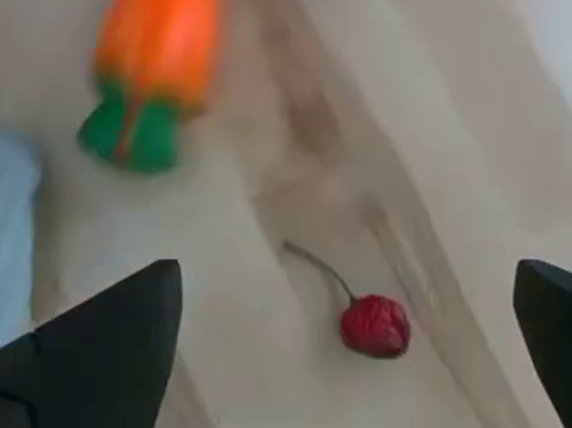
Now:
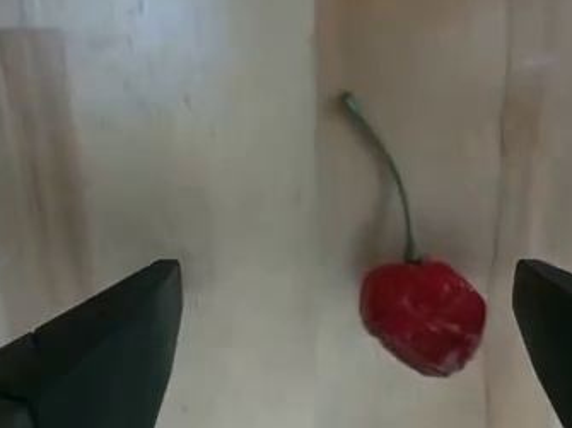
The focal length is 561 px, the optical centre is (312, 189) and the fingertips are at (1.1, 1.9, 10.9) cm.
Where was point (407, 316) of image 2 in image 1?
[365, 330]
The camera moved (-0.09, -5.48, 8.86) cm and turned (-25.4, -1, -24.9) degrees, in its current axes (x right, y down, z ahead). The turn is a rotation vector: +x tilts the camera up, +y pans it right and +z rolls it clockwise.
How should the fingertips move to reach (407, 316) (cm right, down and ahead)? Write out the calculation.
In image 1: (365, 330)
Lens distortion: small
Without the rotation = (365, 330) rotated by (25.4, 1, 24.9) degrees = (364, 96)
Parallax in y = 96 − 316 = -220 px
Pixels from centre = 96 − 189 = -93 px
Depth = (focal length × move down − pixels from centre × move ahead) / parallax = (561 × (-5.48) − (-93) × 8.86) / (-220) = (-3074.28 − (-823.98)) / (-220) = -2250.3 / (-220) = 10.2 cm
Right of the camera = (x − centre x) × depth / focal length = (407 − 312) × 10.2 / 561 = 1.7 cm
Down from the camera = (y − centre y) × depth / focal length = (316 − 189) × 10.2 / 561 = 2.3 cm
Offset = (right, down, depth) − fingertips = (1.7, 2.3, 10.2) − (1.1, 1.9, 10.9) = (0.6, 0.4, -0.7) cm
If I closed now, would that point be between the fingertips? yes
